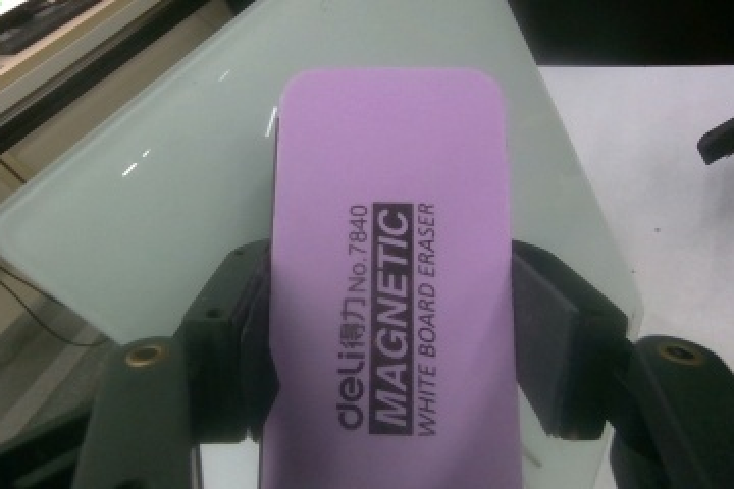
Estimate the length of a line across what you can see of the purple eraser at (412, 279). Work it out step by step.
Actual size: about 4.2 cm
Edges: (272, 279), (508, 279)
Apparent size = 508 - 272 = 236 px
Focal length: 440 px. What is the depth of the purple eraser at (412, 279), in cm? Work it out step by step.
Depth = focal length * actual size / apparent size = 440 * 4.2 / 236 = 7.8 cm
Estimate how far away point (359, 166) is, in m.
0.080
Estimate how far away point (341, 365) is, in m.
0.075
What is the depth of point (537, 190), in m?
0.221
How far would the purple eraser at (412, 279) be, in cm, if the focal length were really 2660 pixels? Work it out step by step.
Depth = focal length * actual size / apparent size = 2660 * 4.2 / 236 = 47.3 cm
